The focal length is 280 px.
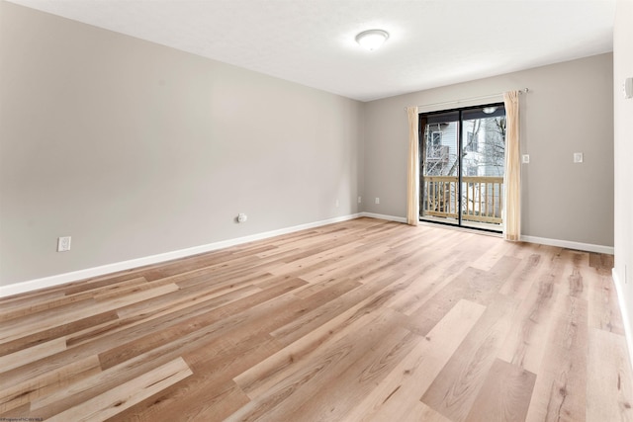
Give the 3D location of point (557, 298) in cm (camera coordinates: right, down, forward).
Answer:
(195, 71, 225)

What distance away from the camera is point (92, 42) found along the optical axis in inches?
106

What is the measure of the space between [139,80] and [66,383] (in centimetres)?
286

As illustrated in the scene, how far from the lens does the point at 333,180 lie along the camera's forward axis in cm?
545

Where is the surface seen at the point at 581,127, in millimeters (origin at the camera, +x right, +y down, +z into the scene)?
(3374, -1060, 3545)

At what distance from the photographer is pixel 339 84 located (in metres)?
4.70

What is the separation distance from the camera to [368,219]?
5.79 meters

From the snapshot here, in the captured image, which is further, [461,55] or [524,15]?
[461,55]

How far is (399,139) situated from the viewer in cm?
543

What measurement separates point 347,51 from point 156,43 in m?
2.17

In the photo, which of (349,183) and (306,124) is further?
(349,183)

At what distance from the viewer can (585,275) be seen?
109 inches

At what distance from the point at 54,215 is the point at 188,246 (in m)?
1.28

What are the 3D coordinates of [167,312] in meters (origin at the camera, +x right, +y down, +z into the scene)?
(-1.11, 0.76, 2.07)

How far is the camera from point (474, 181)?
215 inches

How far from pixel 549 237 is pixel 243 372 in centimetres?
440

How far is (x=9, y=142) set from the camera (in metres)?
2.34

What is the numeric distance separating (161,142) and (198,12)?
4.58 ft

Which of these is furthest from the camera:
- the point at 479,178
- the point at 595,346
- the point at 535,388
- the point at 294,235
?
the point at 479,178

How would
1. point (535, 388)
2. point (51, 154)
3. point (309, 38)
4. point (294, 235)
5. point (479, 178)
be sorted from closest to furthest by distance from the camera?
point (535, 388), point (51, 154), point (309, 38), point (294, 235), point (479, 178)

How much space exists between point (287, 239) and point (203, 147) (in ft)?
5.69

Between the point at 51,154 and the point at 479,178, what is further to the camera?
the point at 479,178

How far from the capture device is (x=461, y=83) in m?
4.56
